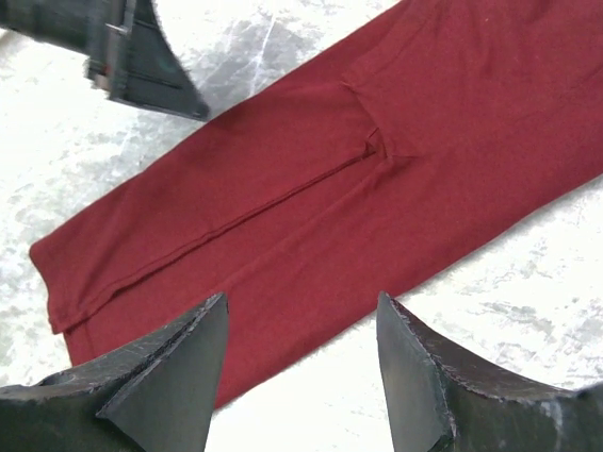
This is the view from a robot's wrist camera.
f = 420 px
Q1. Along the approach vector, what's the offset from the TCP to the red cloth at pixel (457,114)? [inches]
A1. about 8.8 in

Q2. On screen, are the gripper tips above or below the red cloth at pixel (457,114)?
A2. below

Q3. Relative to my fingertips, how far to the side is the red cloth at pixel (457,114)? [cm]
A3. 12.0 cm right

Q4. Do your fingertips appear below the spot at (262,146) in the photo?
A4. yes

